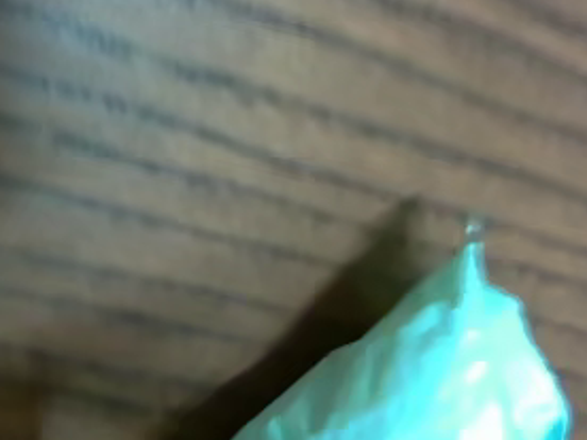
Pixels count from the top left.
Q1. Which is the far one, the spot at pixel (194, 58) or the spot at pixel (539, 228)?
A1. The spot at pixel (539, 228).

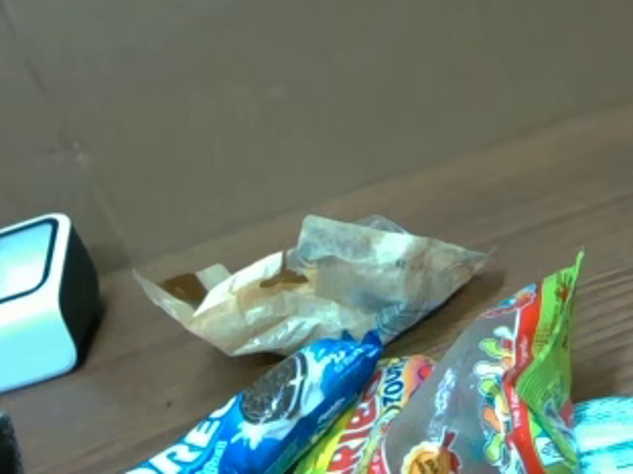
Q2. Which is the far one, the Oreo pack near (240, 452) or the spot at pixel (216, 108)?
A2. The spot at pixel (216, 108).

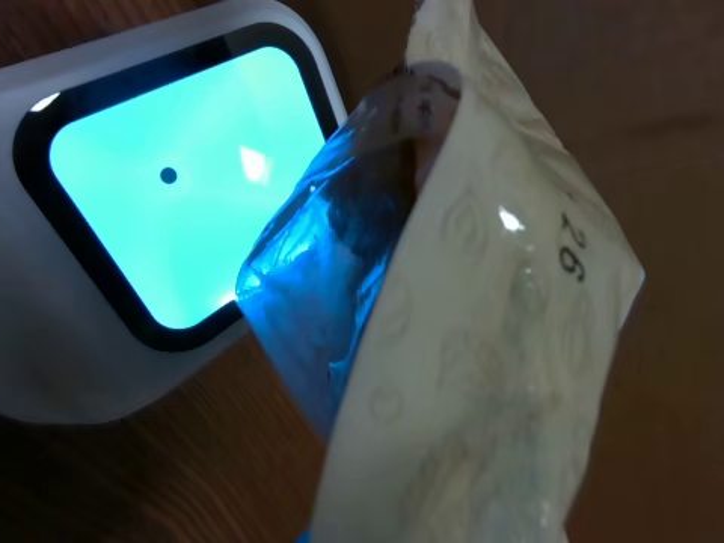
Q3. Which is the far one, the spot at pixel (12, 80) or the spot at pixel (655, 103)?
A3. The spot at pixel (655, 103).

